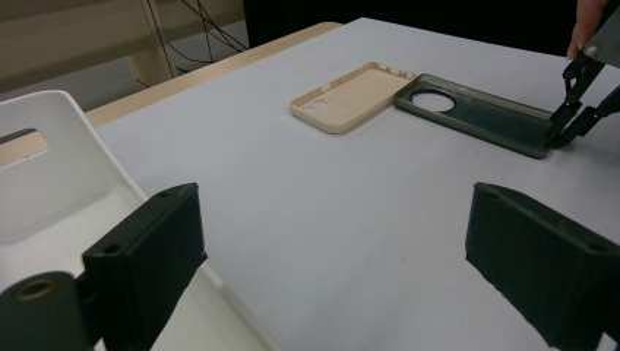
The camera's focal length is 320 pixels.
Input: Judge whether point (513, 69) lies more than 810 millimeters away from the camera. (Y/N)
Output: N
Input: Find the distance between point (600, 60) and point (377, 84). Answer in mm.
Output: 223 millimeters
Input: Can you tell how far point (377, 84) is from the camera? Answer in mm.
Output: 421 millimeters
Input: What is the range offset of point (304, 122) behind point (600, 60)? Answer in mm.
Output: 111 millimeters
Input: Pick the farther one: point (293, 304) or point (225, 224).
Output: point (225, 224)
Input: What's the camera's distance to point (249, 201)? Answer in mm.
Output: 271 millimeters
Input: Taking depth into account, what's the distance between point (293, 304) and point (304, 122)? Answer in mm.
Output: 215 millimeters
